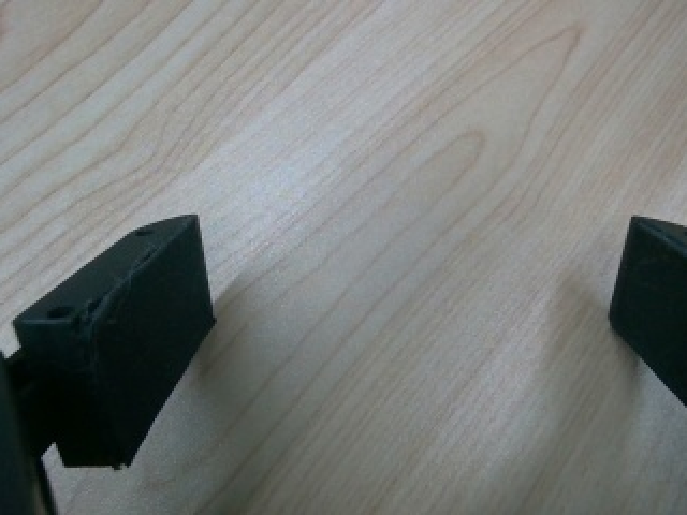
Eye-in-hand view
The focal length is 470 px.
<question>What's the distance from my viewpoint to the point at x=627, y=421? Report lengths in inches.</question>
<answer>3.4 inches</answer>
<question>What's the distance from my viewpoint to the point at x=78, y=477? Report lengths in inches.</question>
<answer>3.4 inches</answer>
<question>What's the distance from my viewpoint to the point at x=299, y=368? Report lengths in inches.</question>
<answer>3.7 inches</answer>
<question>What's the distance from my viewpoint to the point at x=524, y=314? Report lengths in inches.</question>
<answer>3.8 inches</answer>
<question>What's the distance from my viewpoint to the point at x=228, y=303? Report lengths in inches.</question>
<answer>4.0 inches</answer>
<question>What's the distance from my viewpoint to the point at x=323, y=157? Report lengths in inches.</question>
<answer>4.4 inches</answer>
